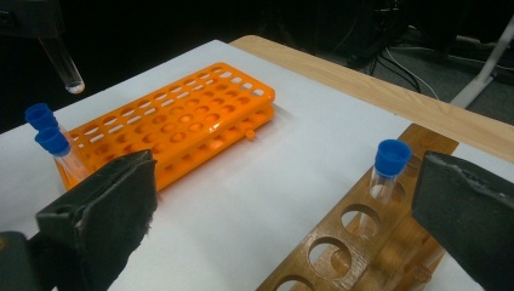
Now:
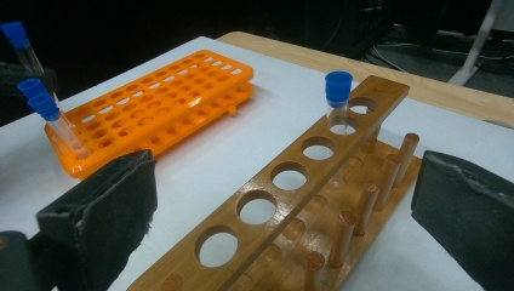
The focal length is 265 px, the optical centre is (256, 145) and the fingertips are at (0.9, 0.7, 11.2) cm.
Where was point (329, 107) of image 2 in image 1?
[376, 174]
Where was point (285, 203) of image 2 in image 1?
out of view
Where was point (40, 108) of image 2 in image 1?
[49, 145]
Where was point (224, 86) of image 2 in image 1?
[246, 110]
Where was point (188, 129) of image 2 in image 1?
[204, 155]
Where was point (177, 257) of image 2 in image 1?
out of view
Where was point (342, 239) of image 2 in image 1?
out of view
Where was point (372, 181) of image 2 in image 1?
[416, 244]
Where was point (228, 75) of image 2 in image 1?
[249, 96]
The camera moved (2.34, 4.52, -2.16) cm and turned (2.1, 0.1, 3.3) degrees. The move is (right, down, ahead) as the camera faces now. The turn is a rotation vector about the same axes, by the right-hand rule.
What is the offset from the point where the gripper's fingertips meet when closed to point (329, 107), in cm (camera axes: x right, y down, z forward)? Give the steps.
Same point in image 1: (376, 174)
Lens distortion: small
Corrected for the turn = (376, 174) rotated by (-2.1, -0.1, -3.3) degrees = (378, 177)
Parallax in y = 177 - 107 = 70 px
Pixels from centre = 177 - 145 = 32 px
Depth = (focal length × move down - pixels from centre × move ahead) / parallax = (265 × 4.52 - 32 × (-2.16)) / 70 = (1197.8 - (-69.12)) / 70 = 1266.92 / 70 = 18.1 cm
Right of the camera = (x - centre x) × depth / focal length = (329 - 256) × 18.1 / 265 = 5.0 cm
Down from the camera = (y - centre y) × depth / focal length = (107 - 145) × 18.1 / 265 = -2.6 cm
From the fingertips = (right, down, depth) - fingertips = (5.0, -2.6, 18.1) - (0.9, 0.7, 11.2) = (4.1, -3.3, 6.9) cm
Between the fingers? no
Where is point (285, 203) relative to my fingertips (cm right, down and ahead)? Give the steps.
Same point in image 1: out of view, so can't triangulate
Depth ≈ 15.0 cm
Right of the camera = (x - centre x) × depth / focal length = (285 - 256) × 15.0 / 265 = 1.6 cm
Down from the camera = (y - centre y) × depth / focal length = (203 - 145) × 15.0 / 265 = 3.3 cm
From the fingertips = (right, down, depth) - fingertips = (1.6, 3.3, 15.0) - (0.9, 0.7, 11.2) = (0.7, 2.6, 3.8) cm
Between the fingers? no
